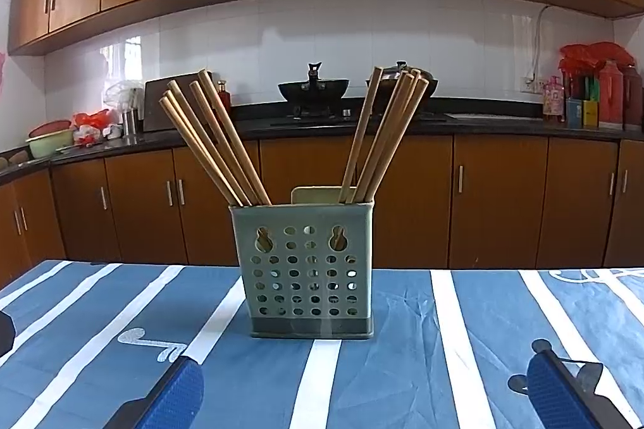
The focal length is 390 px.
Query: Determine whether the chopstick basket is wider than 27 centimeters. Answer yes or no.
Result: No.
